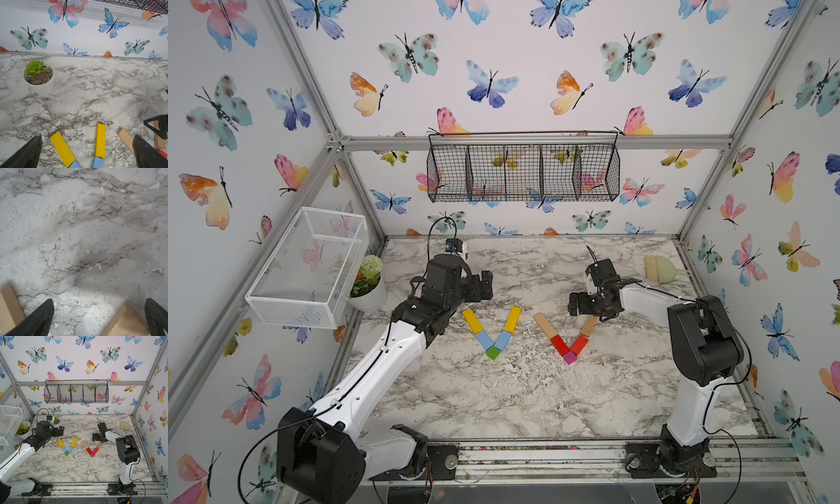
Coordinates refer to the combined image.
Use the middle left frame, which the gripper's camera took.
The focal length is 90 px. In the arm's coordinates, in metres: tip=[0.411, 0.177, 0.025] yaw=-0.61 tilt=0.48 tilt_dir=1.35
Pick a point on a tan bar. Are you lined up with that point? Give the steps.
Tan bar: at (124, 320)
Where the gripper would land: (100, 297)
Gap right in the picture ≈ 0.027 m
Gap up in the picture ≈ -0.014 m
Picture right, in the arm's axes = (cos(yaw), sin(yaw)) = (cos(-0.61), sin(-0.61)) = (0.820, -0.573)
Picture up, in the arm's axes = (-sin(yaw), cos(yaw)) = (0.573, 0.820)
Move = gap right * picture right + gap up * picture up = 0.027 * (0.820, -0.573) + (-0.014) * (0.573, 0.820) = (0.014, -0.027) m
Target = tip + move = (0.411, 0.177) + (0.014, -0.027) = (0.425, 0.150) m
Length of the move = sqrt(0.014^2 + (-0.027)^2) = 0.030 m
Lined up (within 0.02 m)? 0.030 >= 0.02, so no
